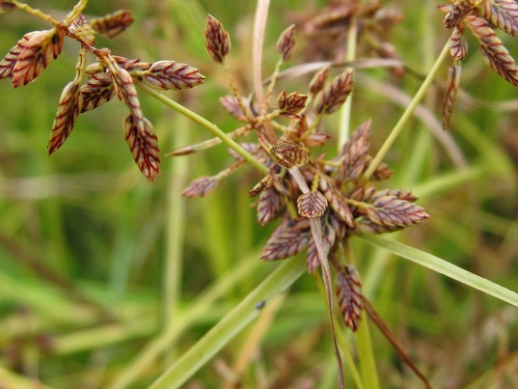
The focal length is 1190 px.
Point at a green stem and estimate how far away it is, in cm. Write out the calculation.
Pixel: (407, 112)
Opposite edges: (366, 179), (448, 42)
Size in the image = sqrt((448 - 366)^2 + (179 - 42)^2) = 160 px
Real size: about 1.6 cm
Depth = focal length * real size / size in the image = 1190 * 1.6 / 160 = 11.9 cm
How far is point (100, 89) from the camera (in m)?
0.108
